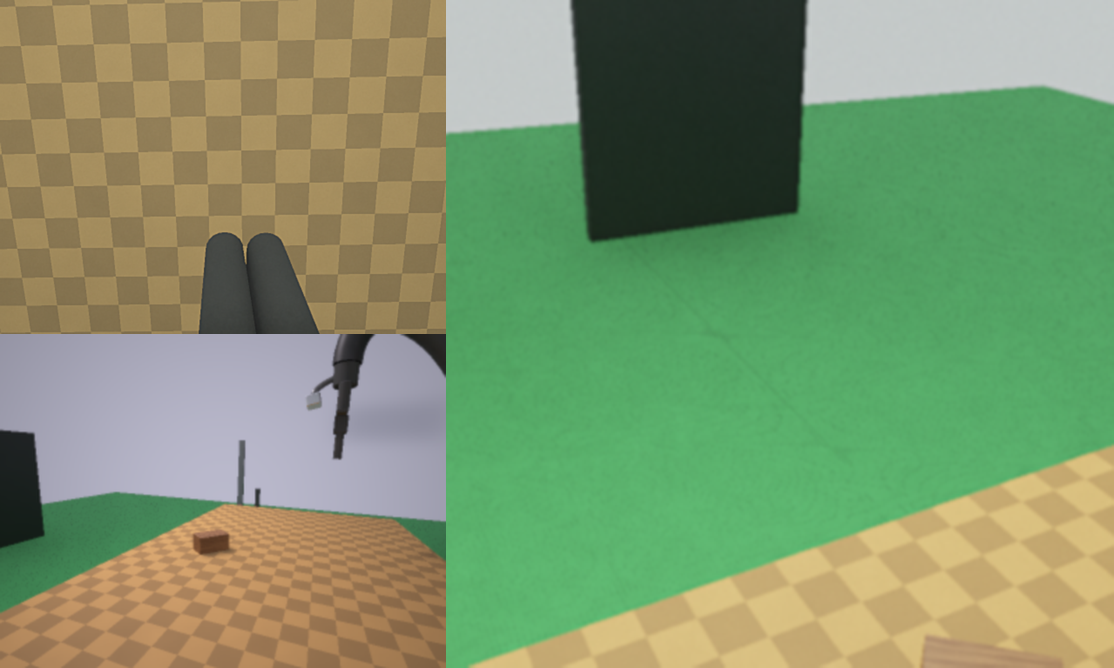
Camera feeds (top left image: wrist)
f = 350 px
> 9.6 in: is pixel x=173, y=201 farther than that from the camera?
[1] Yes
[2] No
[1]
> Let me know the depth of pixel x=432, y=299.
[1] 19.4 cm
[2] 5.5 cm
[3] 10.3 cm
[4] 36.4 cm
[4]
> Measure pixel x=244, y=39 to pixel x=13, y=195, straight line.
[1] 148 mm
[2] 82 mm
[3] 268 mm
[3]
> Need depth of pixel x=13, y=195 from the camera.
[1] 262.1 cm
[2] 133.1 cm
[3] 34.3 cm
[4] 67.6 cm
[3]
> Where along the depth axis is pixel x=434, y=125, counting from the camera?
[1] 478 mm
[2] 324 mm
[2]
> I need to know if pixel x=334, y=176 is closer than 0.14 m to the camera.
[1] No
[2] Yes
[1]
